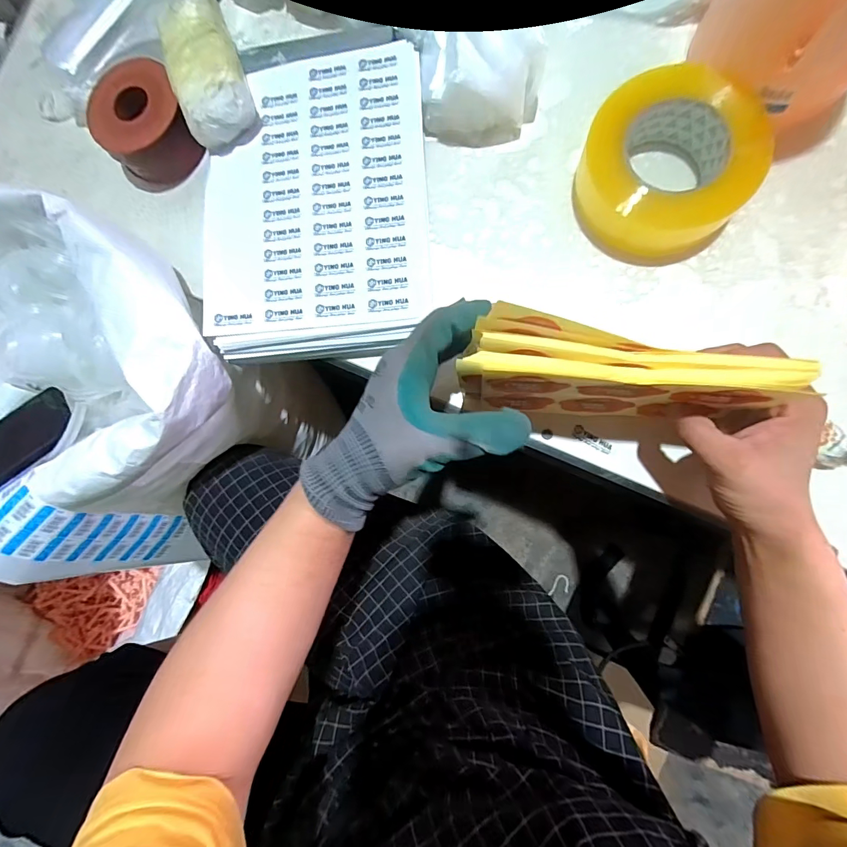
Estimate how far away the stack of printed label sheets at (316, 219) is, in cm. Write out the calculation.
Endpoints: (318, 55), (318, 358)
Actual size ~ 28.9 cm
Size in pixels = 358 - 55 = 303 px
Focal length ~ 420 px
Distance = focal length * actual size / size in pixels = 420 * 28.9 / 303 = 40.1 cm
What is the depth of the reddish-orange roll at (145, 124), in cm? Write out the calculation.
Endpoints: (114, 64), (173, 188)
Actual size ~ 14.0 cm
Size in pixels = sqrt((173 - 114)**2 + (188 - 64)**2) = 137 px
Distance = focal length * actual size / size in pixels = 420 * 14.0 / 137 = 42.9 cm
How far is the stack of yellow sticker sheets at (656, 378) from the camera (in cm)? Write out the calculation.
Endpoints: (477, 325), (811, 390)
Actual size ~ 24.1 cm
Size in pixels = sqrt((811 - 477)**2 + (390 - 325)**2) = 340 px
Distance = focal length * actual size / size in pixels = 420 * 24.1 / 340 = 29.8 cm
